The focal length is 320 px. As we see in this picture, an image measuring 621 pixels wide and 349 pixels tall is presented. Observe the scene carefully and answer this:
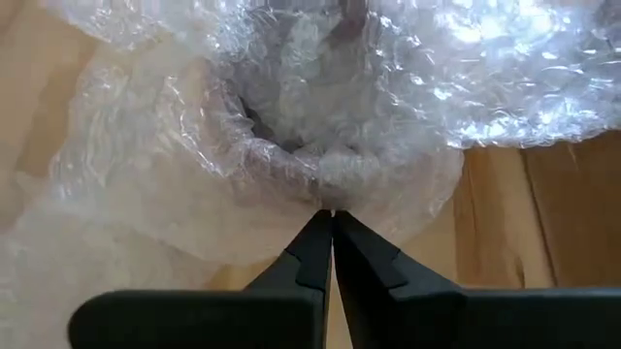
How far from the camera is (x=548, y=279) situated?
18.7 centimetres

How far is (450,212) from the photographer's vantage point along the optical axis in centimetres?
19.5

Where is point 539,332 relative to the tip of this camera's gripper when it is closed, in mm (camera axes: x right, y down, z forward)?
(16, -1, -74)

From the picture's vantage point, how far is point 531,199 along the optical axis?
0.204 metres

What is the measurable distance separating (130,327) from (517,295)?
4.3 cm

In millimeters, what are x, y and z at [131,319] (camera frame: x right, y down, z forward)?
(-20, 16, 34)

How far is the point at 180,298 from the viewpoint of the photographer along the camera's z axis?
0.034 metres

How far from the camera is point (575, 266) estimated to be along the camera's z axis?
7.28 inches

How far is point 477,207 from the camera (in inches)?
7.81

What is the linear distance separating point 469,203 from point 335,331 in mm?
114

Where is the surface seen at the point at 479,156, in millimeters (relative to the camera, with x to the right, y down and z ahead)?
(113, -13, 210)

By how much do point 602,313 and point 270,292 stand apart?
0.037 metres

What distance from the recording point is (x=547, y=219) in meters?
0.198

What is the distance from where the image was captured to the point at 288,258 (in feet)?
0.231

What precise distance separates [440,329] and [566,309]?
0.014 meters

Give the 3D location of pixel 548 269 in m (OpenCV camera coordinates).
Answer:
(0.144, 0.057, 0.189)

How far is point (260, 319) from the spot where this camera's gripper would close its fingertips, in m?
0.077

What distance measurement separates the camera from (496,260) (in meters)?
0.188
